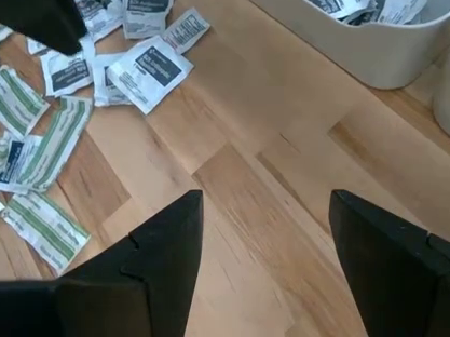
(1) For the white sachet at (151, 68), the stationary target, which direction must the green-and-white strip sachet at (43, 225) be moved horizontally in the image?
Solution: Right
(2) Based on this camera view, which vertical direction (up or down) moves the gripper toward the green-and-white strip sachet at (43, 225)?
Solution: Down
